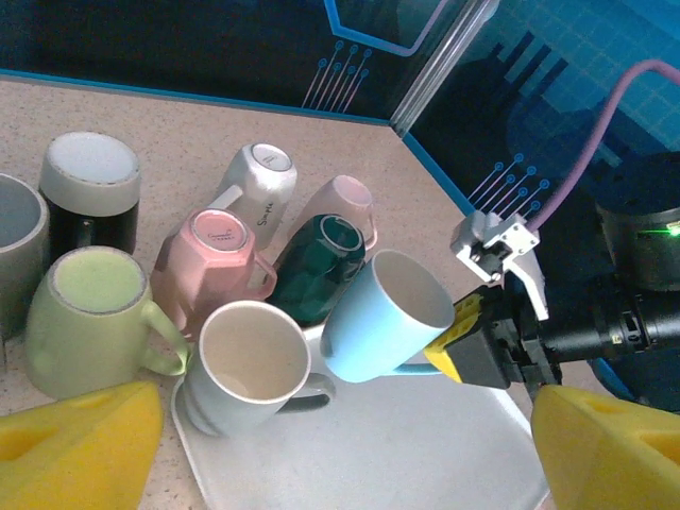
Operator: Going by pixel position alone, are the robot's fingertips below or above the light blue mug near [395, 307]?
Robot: Below
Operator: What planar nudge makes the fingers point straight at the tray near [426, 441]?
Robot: Right 8.5cm, then down 29.8cm
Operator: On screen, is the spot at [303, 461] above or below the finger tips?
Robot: Below
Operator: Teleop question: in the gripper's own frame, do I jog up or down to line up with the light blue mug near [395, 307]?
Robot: Down
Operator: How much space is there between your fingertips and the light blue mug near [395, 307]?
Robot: ~20.7cm
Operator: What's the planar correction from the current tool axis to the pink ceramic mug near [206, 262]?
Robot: Left 10.8cm, then down 7.8cm
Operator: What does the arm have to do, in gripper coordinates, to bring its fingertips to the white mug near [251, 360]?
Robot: Left 7.4cm, then down 14.8cm, then forward 18.1cm
